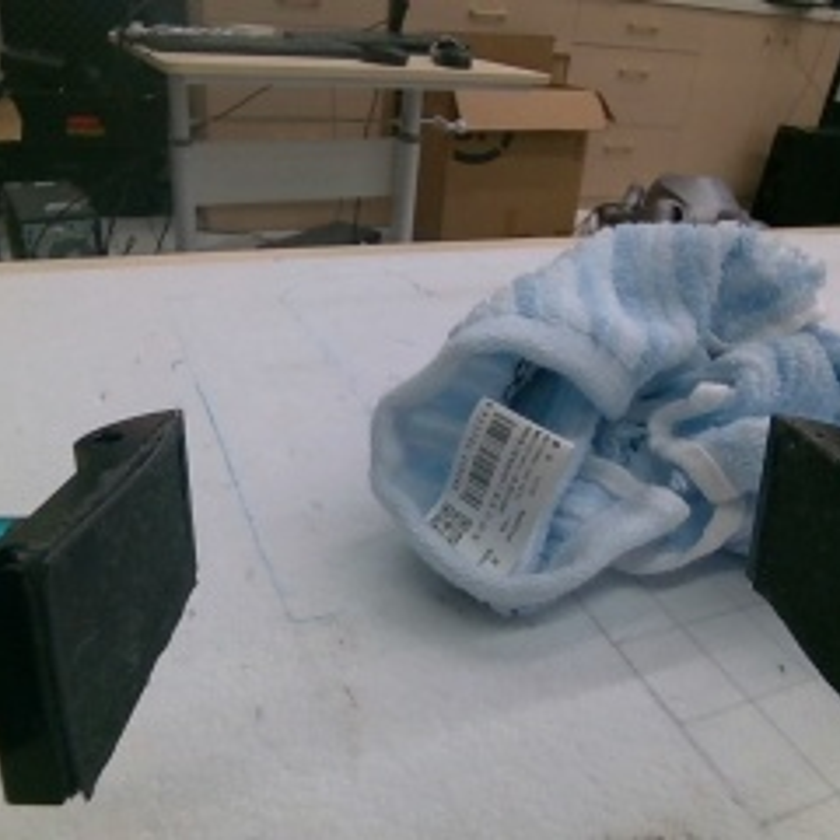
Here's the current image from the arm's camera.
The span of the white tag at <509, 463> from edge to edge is 2.5 cm.
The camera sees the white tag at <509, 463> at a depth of 17.8 cm.
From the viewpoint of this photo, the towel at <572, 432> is 18.3 cm away.
